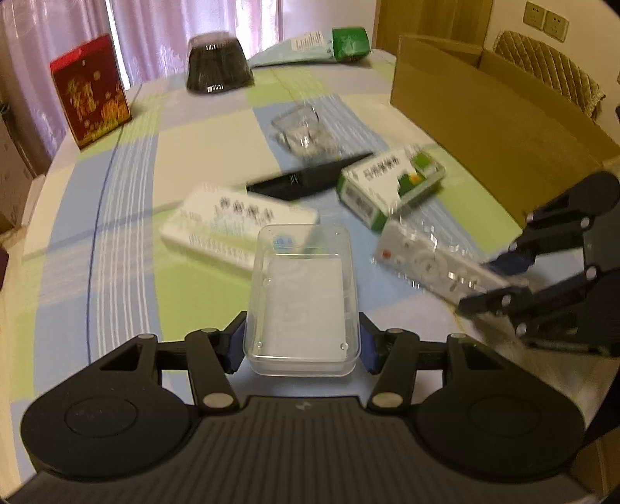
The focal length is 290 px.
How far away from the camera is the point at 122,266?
0.23 m

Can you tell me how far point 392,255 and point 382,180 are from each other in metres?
0.07

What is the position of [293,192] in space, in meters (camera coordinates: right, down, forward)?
(-0.010, -0.053, 0.274)

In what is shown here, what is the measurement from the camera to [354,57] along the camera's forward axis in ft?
1.74

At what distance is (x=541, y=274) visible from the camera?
0.23 meters

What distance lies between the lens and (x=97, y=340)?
0.598 ft

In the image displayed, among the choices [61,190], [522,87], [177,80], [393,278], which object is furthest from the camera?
[177,80]

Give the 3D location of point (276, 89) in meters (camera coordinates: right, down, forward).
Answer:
(-0.048, -0.270, 0.443)

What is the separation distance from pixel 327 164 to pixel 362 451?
286 mm

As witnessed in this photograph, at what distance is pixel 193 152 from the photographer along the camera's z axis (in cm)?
32.9

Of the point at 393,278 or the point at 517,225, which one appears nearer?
the point at 393,278

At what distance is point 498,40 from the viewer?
597 millimetres

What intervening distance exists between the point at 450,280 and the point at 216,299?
0.584ft

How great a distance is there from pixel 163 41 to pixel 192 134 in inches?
45.98

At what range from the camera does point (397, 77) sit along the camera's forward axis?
37.8 cm

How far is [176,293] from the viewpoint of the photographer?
0.21 metres

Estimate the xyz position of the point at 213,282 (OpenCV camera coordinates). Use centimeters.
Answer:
(-7.2, 2.8, 22.1)

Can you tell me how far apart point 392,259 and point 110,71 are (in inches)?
18.22

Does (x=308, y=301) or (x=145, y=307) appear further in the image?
(x=145, y=307)

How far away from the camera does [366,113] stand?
1.301ft

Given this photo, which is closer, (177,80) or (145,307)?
(145,307)

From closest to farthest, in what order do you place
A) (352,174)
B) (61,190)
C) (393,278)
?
(393,278) < (352,174) < (61,190)

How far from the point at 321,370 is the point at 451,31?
1.03m
